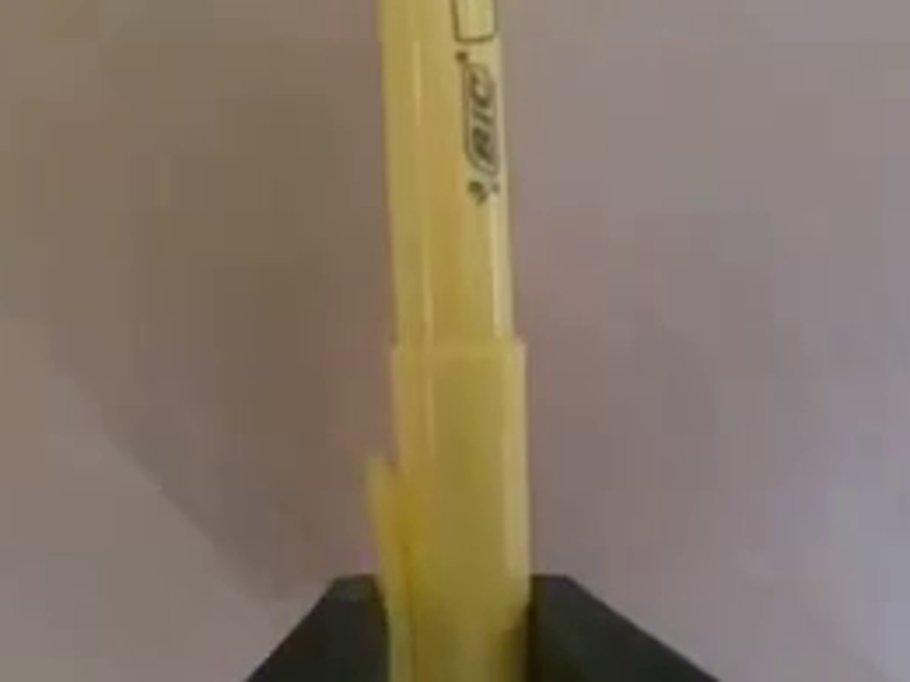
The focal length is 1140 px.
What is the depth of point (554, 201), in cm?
10.9
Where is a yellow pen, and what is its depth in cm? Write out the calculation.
Location: (453, 484)
Edges: (398, 410), (524, 407)
Size in pixels = sqrt((524 - 398)^2 + (410 - 407)^2) = 126 px
True size ≈ 1.1 cm
Distance from the camera = focal length * true size / size in pixels = 1140 * 1.1 / 126 = 10.0 cm
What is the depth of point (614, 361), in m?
0.113
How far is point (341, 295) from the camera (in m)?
0.110
